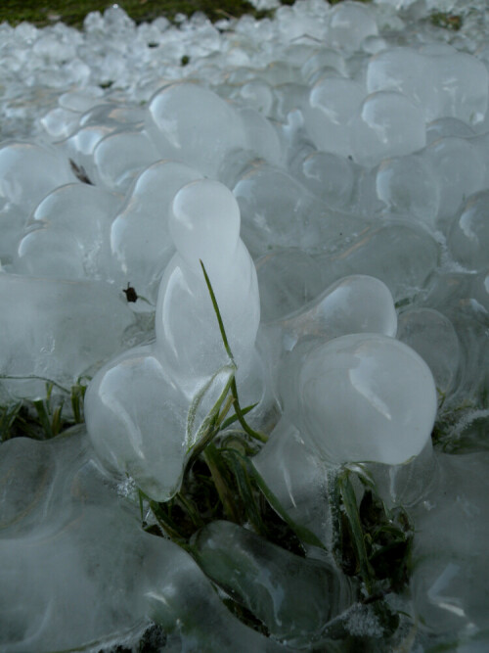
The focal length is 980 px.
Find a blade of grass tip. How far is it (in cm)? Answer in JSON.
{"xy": [229, 353], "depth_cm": 20.7}
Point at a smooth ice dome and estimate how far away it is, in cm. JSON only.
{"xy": [365, 400], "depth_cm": 18.5}
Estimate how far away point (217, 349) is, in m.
0.209
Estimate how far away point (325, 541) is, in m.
0.214
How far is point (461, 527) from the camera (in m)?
0.207
